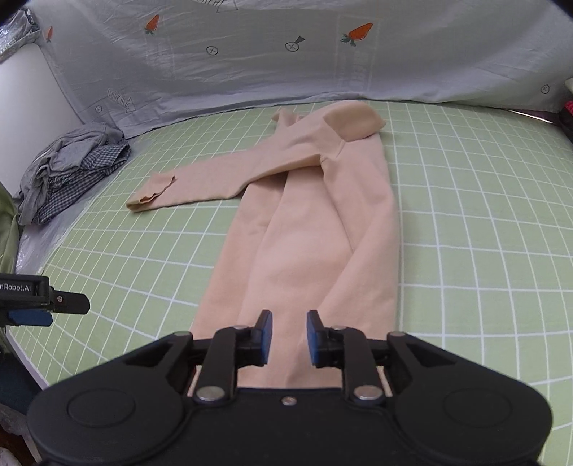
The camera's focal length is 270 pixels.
Between the spot at pixel (406,172) and the spot at pixel (388,249), the nearer to the camera turns out to be the spot at pixel (388,249).
Between the spot at pixel (258,21) and the spot at pixel (327,220), the nearer to the camera turns out to be the spot at pixel (327,220).
Between the spot at pixel (211,264) and the spot at pixel (106,225), the nearer to the camera turns out to be the spot at pixel (211,264).
